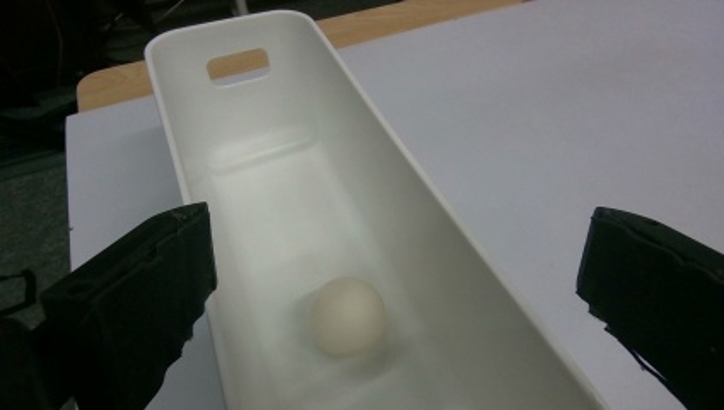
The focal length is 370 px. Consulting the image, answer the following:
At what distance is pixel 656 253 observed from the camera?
66 mm

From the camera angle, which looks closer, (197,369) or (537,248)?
(197,369)

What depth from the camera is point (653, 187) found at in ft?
0.918

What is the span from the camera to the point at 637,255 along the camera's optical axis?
7.0cm

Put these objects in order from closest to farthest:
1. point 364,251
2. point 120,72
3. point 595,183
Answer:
point 364,251, point 595,183, point 120,72

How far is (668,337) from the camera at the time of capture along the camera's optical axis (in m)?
0.067

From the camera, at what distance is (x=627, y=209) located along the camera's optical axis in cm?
26.7

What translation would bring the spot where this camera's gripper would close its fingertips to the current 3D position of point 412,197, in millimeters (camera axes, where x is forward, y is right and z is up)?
(57, 13, 11)

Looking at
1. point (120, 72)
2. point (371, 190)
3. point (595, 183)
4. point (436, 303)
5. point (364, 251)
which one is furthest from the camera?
point (120, 72)

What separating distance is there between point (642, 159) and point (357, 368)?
278 mm

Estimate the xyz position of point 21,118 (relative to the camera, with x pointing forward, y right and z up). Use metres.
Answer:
(1.172, -1.085, 0.276)

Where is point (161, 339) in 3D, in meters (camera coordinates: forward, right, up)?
(0.068, -0.037, -0.025)

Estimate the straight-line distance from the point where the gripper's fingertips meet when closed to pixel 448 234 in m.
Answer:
0.045

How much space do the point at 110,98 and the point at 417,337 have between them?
0.368 m

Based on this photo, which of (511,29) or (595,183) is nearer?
(595,183)

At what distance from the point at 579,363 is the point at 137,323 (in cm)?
22.2

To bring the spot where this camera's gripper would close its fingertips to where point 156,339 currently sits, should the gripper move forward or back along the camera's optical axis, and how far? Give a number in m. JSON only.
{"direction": "back", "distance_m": 0.047}

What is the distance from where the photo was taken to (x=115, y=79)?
0.381 meters

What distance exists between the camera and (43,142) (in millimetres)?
1115

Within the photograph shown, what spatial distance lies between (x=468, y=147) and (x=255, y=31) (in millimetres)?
180

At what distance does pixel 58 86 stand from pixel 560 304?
165.7cm

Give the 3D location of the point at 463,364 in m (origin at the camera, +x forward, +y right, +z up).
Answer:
(0.181, 0.050, -0.078)

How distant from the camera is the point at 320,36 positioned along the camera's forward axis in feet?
0.720

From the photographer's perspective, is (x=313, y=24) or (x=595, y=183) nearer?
(x=313, y=24)

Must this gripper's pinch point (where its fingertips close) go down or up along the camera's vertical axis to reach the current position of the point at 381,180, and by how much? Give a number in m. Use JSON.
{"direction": "up", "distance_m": 0.021}

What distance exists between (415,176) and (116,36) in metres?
1.928

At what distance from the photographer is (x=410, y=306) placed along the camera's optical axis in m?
0.216
